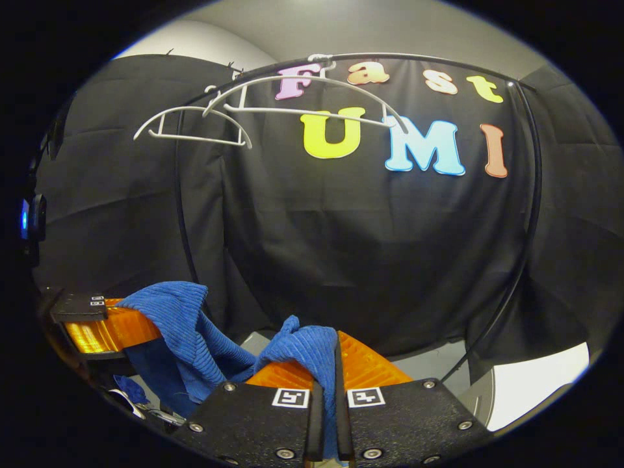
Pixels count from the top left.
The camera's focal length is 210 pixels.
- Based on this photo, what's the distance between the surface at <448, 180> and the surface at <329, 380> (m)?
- 0.892 meters
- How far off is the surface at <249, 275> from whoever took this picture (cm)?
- 105.7 centimeters
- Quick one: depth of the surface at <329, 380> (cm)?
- 6.6 centimeters
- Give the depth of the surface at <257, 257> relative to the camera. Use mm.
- 991 millimeters
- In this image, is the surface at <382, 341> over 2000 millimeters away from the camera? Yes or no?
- no
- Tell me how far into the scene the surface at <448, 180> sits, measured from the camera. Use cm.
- 69.2 centimeters
